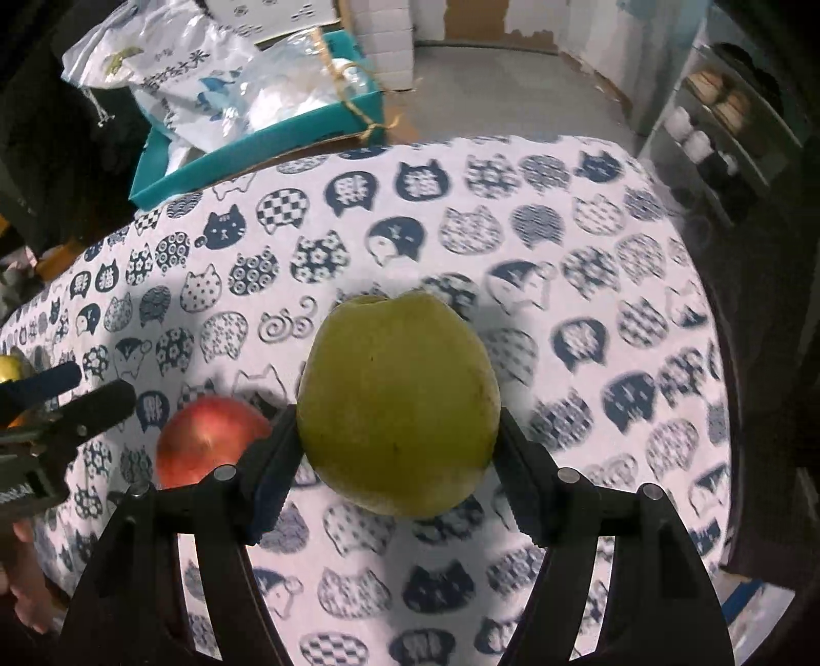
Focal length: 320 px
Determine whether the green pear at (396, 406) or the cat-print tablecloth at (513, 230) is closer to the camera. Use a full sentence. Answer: Out of the green pear at (396, 406) and the cat-print tablecloth at (513, 230), closest to the camera is the green pear.
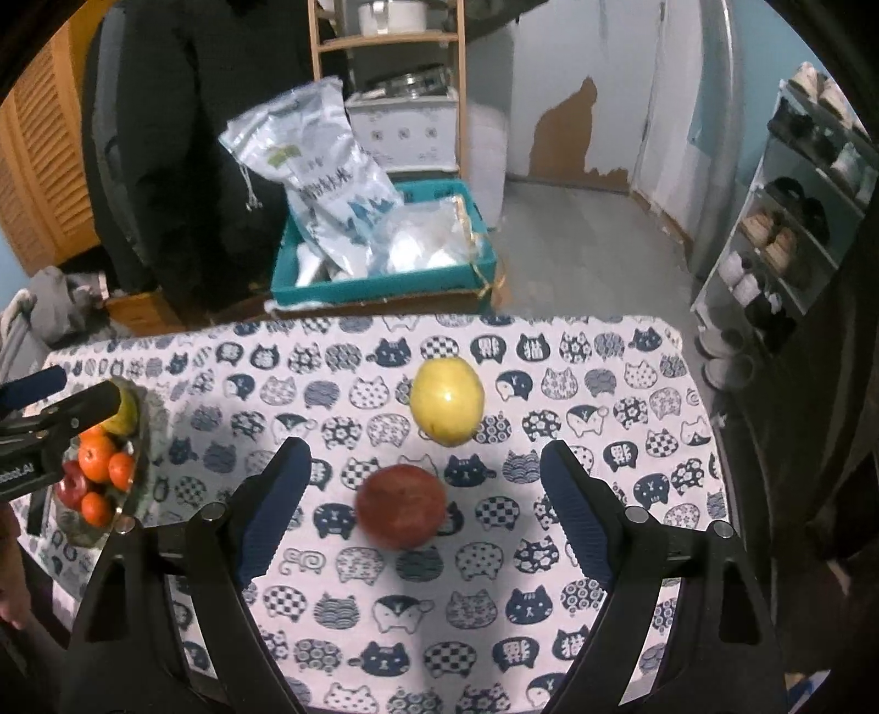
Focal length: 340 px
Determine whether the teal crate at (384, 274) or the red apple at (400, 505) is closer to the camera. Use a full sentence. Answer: Out of the teal crate at (384, 274) and the red apple at (400, 505), closest to the camera is the red apple.
